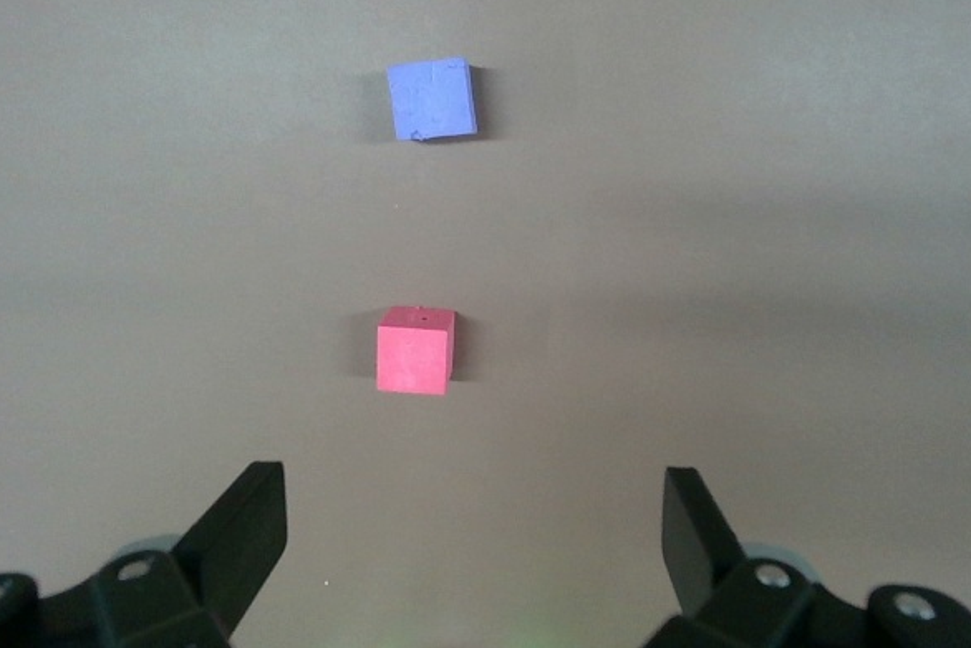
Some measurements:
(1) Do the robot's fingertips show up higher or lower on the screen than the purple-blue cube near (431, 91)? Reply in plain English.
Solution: In the image, the robot's fingertips appear lower than the purple-blue cube near (431, 91).
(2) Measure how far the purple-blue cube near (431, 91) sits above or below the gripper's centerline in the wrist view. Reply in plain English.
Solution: In the end effector frame, the vertical misalignment between the approach axis and the purple-blue cube near (431, 91) is 16.4 cm up.
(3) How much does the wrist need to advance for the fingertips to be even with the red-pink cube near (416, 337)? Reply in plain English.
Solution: Looking down the gripper's axis, the fingertips are behind the red-pink cube near (416, 337) by 37.9 cm.
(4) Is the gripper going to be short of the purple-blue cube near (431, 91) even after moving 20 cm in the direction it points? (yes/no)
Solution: Yes
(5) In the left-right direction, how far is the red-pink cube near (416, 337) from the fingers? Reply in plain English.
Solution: Compared with the fingertips, the red-pink cube near (416, 337) sits off to the side by 7.4 cm to the left.
